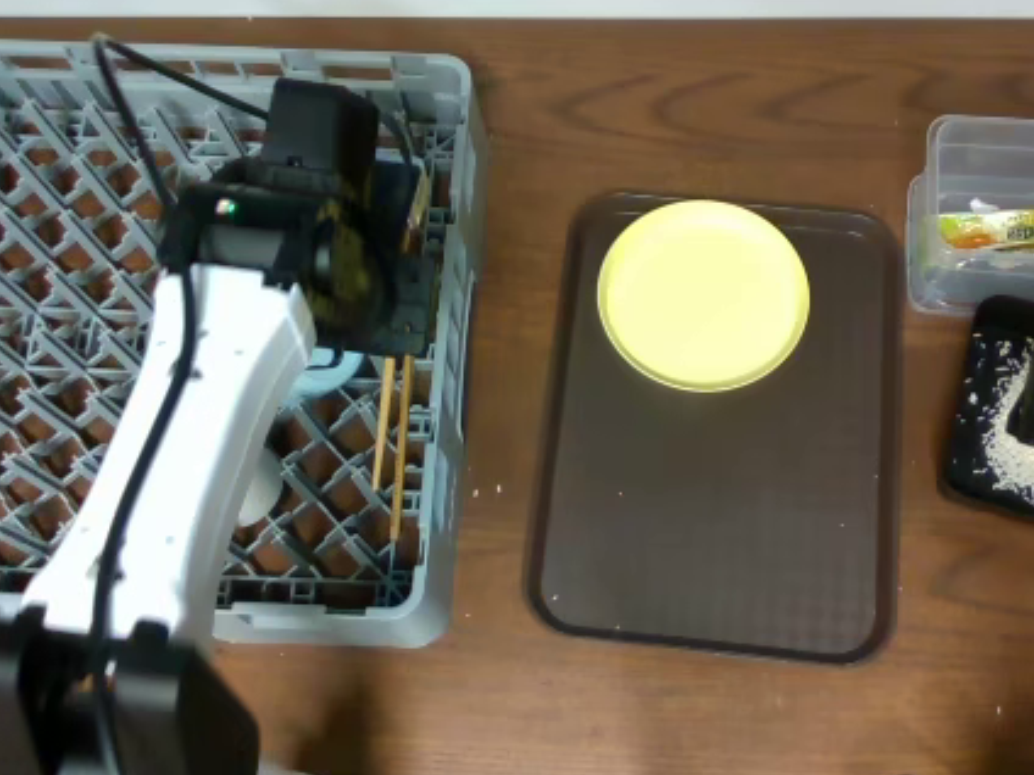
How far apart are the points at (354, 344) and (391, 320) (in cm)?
2.8
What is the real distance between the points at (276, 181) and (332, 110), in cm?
4.7
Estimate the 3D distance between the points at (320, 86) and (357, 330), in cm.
14.9
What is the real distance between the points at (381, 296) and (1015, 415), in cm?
42.9
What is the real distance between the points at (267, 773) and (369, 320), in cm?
26.2
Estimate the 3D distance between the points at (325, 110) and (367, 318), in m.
0.129
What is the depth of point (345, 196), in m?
0.606
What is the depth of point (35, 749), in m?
0.452
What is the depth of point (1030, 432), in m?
0.692
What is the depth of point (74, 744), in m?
0.453
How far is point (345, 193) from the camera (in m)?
0.606
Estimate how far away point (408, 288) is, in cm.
70.1
